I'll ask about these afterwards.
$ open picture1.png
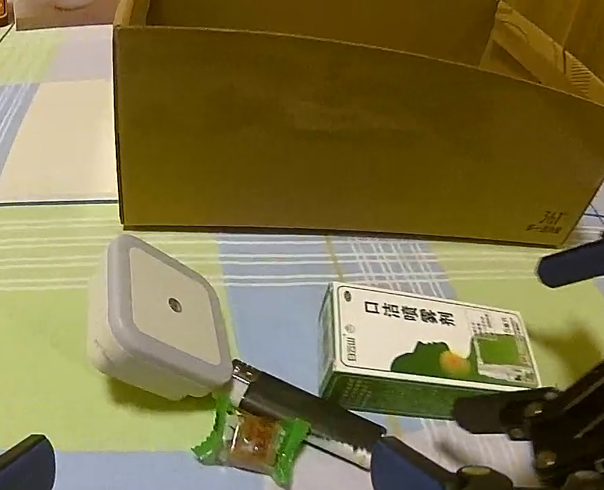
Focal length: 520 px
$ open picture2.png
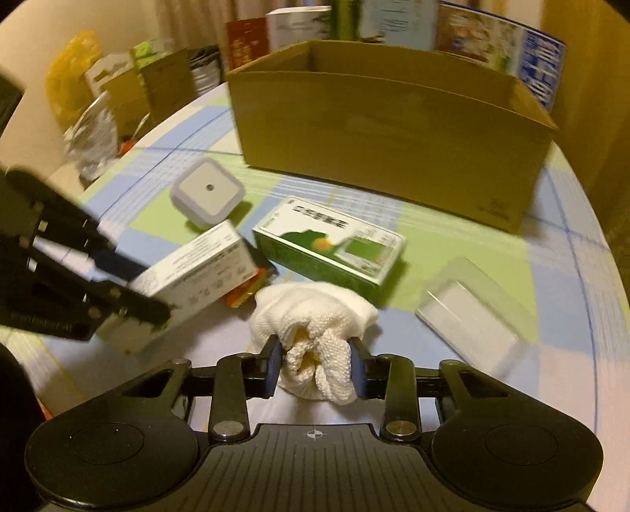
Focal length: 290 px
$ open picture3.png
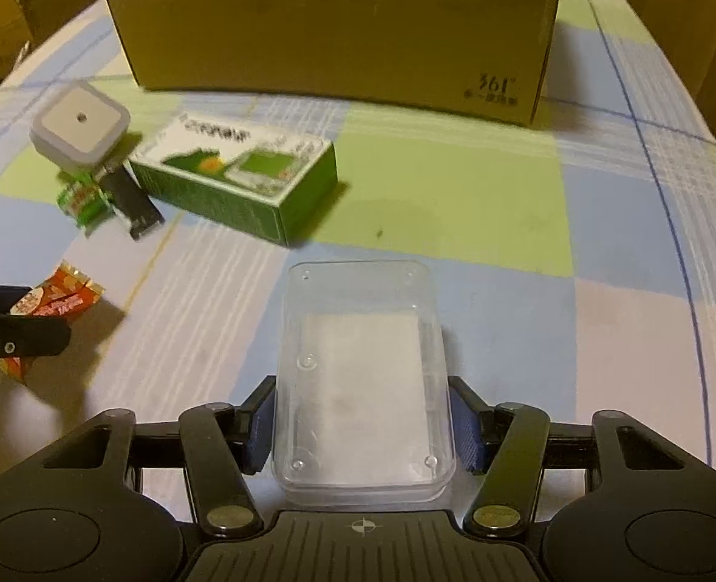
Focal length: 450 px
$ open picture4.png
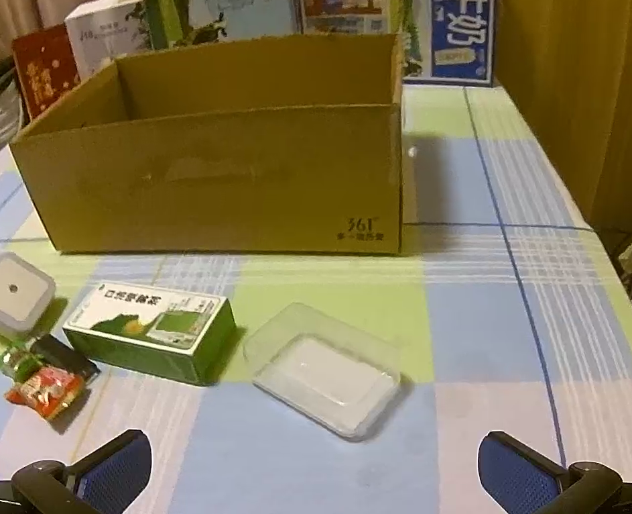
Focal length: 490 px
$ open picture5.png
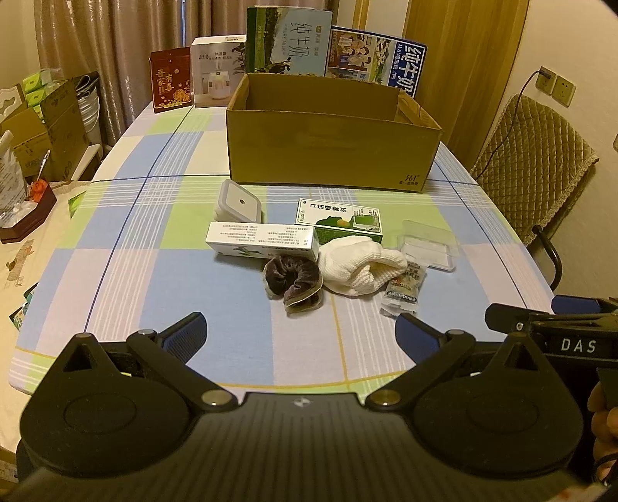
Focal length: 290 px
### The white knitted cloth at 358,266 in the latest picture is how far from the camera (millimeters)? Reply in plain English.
Approximately 298 mm.

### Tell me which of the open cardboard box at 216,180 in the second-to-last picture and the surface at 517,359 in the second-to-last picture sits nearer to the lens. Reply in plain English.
It looks like the surface at 517,359 in the second-to-last picture is nearer.

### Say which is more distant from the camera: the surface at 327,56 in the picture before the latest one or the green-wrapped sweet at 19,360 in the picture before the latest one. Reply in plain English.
the surface at 327,56 in the picture before the latest one

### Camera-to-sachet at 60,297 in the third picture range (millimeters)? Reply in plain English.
The sachet at 60,297 in the third picture sits about 186 mm away.

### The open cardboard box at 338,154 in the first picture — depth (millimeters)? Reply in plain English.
I'd estimate 287 mm.

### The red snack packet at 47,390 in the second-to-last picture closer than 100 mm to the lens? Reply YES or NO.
NO

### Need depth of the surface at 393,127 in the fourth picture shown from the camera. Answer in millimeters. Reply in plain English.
It's 332 mm away.

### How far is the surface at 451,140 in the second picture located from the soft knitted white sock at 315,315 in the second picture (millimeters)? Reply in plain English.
Straight line: 202 mm.

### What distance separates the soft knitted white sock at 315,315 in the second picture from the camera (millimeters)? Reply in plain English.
It's roughly 136 mm from the lens.

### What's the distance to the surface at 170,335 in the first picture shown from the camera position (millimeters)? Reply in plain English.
It's about 202 mm away.

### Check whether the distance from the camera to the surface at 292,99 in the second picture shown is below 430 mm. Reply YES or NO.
YES

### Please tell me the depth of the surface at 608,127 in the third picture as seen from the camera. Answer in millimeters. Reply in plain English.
About 290 mm from the camera.

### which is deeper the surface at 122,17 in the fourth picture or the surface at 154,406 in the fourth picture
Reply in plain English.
The surface at 122,17 in the fourth picture is deeper.

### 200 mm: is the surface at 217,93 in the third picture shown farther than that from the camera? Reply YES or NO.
YES

